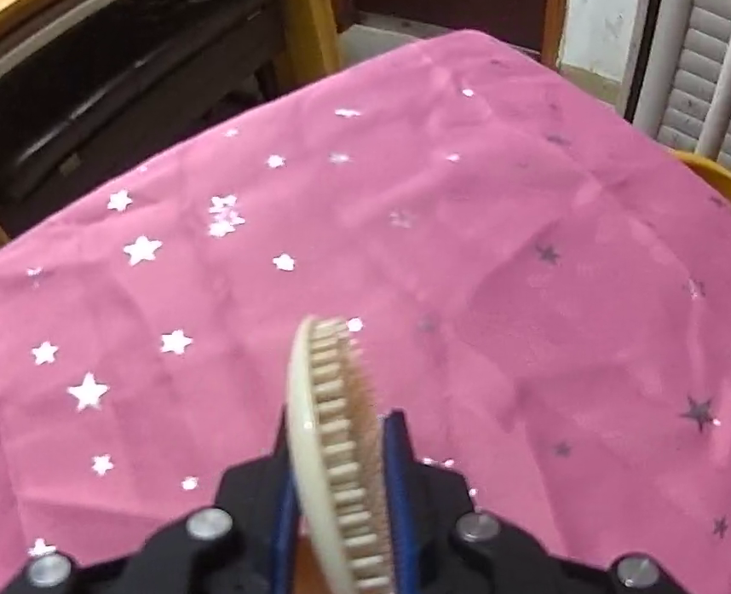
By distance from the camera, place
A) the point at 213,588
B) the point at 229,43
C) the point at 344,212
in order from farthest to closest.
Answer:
the point at 229,43
the point at 344,212
the point at 213,588

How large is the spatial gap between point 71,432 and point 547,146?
0.734ft

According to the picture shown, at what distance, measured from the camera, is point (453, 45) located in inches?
10.75

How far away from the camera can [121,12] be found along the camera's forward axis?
107.1 cm

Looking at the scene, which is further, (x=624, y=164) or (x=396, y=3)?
(x=396, y=3)

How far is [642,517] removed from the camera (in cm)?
12.6

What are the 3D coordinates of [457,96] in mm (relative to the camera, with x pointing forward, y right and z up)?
(245, 46, 99)

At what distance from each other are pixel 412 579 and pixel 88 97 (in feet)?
3.380

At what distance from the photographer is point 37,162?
782 millimetres

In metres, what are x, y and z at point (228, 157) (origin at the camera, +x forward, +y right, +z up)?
(0.231, -0.063, 0.065)

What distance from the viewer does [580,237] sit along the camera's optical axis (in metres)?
0.188

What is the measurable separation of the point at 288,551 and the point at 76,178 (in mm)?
996

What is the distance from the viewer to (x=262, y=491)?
0.283 ft

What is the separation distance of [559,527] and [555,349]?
5.8 cm

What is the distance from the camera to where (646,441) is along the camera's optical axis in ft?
0.458

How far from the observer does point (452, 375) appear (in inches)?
6.28

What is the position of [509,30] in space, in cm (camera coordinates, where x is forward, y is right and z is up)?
(155.7, 48.9, 89.4)

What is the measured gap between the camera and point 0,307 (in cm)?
19.1

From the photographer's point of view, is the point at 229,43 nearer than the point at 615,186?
No

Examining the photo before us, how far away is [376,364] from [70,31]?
1.342m

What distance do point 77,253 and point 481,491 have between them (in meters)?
0.186

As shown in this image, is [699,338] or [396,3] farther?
[396,3]

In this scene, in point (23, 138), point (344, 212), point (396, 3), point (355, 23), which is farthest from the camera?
point (355, 23)
